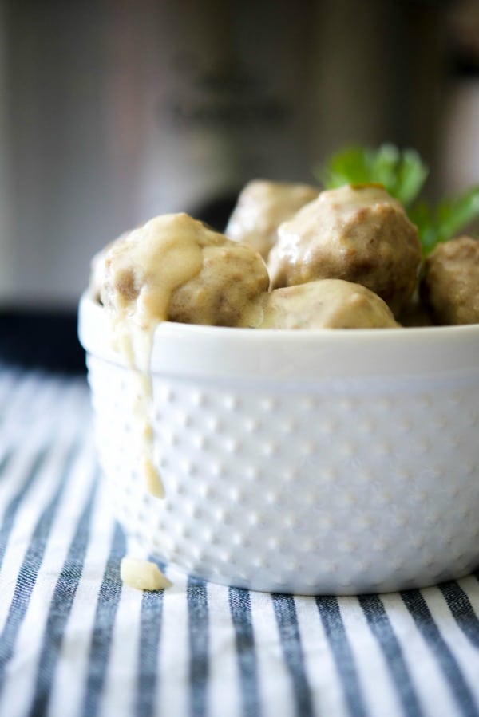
Q: The browned meatball at (180, 274) — how long is it? Round it. Don't use digits.
A: Four centimetres.
Q: Between the green herb garnish at (378, 170) and the browned meatball at (180, 274), which is nearer the lens?
A: The browned meatball.
